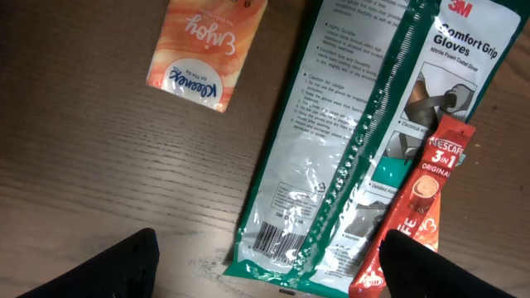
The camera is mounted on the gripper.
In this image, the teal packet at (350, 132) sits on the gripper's right.
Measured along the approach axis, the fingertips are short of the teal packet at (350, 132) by 10.2 centimetres.
